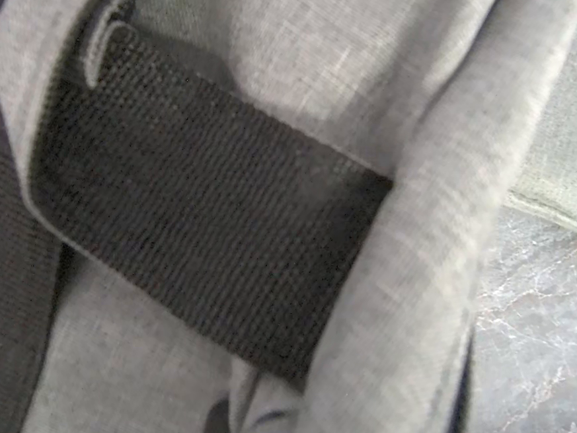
If I'm looking through this camera, how far away is the spot at <123, 365>? (in inches) Round it. Reply in plain English.
Answer:
Approximately 4 inches.
If I'm looking through this camera, how far away is the spot at <78, 13>? (in inches) Round it. Reply in plain English.
Answer:
Approximately 3 inches.
If I'm looking through this camera, how far away is the spot at <281, 2>? (in inches) Round it. Reply in plain English.
Answer:
Approximately 3 inches.
If I'm looking through this camera, how far away is the spot at <484, 320>? (in inches) Round it. Reply in plain English.
Answer:
Approximately 11 inches.
If I'm looking through this camera, how far away is the spot at <544, 141>? (in inches) Round it. Reply in plain English.
Answer:
Approximately 9 inches.
